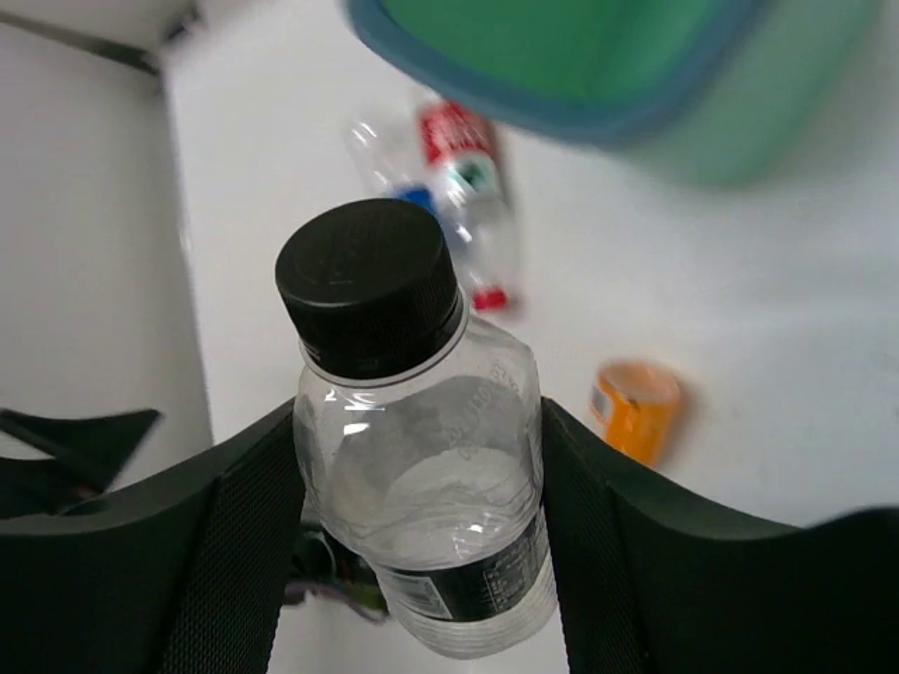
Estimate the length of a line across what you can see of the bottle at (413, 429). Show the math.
Physical span ≈ 5.4 cm
Edges: (297, 443), (540, 414)
Apparent span = √((540 - 297)² + (443 - 414)²) = 245 px
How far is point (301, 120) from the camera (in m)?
0.66
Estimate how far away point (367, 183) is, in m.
0.61
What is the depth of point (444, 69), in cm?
23.3
